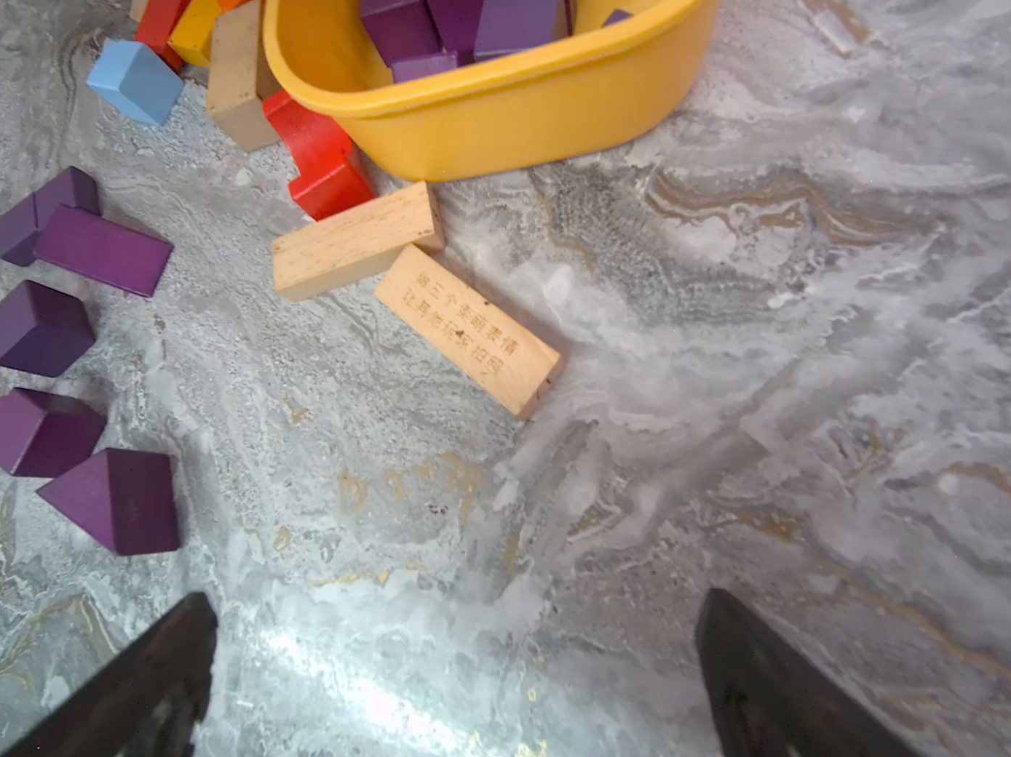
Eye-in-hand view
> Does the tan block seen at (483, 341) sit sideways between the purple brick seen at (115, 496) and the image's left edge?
no
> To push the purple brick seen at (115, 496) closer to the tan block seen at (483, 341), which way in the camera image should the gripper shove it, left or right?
right
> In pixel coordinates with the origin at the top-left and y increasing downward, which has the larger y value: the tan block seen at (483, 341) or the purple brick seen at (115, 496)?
the purple brick
